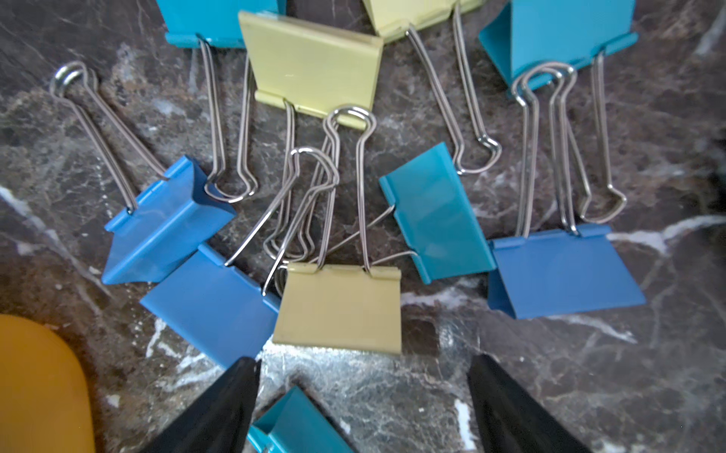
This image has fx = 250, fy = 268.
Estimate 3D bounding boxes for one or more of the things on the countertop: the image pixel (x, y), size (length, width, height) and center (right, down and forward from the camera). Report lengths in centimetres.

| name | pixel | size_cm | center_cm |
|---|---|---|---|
| blue binder clip | [158, 228] | [10.1, 5.3, 2.2] | [-10.9, -2.9, 11.0] |
| blue binder clip | [576, 268] | [9.2, 5.1, 2.4] | [7.8, -1.5, 11.0] |
| blue binder clip | [433, 212] | [5.0, 2.7, 2.3] | [3.0, -0.3, 11.1] |

